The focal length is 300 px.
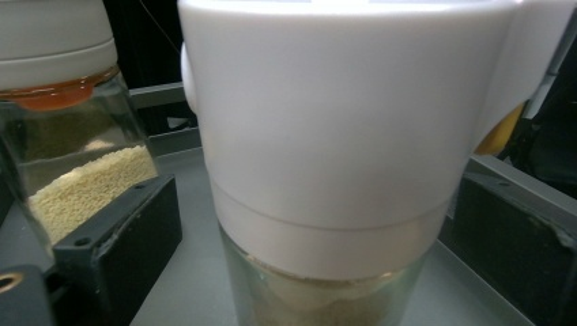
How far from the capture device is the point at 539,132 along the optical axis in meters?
0.98

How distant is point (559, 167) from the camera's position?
33.84 inches

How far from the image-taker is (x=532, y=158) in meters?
0.90

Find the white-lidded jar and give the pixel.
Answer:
(340, 136)

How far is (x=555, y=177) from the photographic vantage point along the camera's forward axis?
832 mm

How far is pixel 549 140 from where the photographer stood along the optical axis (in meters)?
0.98
